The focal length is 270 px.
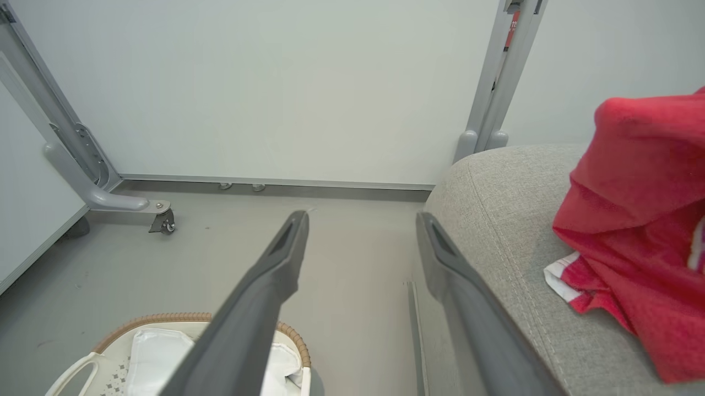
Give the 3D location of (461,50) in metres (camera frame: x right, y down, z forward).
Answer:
(0.207, -0.275, 0.500)

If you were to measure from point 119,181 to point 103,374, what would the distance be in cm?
61.0

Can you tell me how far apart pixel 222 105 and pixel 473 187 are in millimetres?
553

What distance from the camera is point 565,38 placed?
0.471 m

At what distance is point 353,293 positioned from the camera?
559mm

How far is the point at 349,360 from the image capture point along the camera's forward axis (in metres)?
0.463

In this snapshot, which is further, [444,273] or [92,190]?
[92,190]

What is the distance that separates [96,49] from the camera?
1.752 ft

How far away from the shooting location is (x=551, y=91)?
1.746 ft

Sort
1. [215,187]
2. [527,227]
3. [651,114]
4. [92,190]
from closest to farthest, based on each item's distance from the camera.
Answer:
[651,114] → [527,227] → [92,190] → [215,187]

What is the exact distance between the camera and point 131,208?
25.67 inches

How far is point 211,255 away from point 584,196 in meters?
0.688

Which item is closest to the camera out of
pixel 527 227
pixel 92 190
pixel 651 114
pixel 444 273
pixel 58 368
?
pixel 444 273

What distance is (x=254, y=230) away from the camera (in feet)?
2.288

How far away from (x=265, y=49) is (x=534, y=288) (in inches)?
22.39

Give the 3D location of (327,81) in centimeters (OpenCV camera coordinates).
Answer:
(-4.9, -23.9, 55.3)

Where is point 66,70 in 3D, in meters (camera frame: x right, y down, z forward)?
(-0.632, -0.284, 0.565)

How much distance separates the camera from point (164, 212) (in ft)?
2.168

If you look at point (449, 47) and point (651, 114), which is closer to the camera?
point (651, 114)

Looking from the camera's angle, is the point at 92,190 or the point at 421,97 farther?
the point at 92,190

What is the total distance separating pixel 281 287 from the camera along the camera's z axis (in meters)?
0.084

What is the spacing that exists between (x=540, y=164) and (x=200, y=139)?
0.699 metres

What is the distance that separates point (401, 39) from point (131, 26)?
1.719 ft
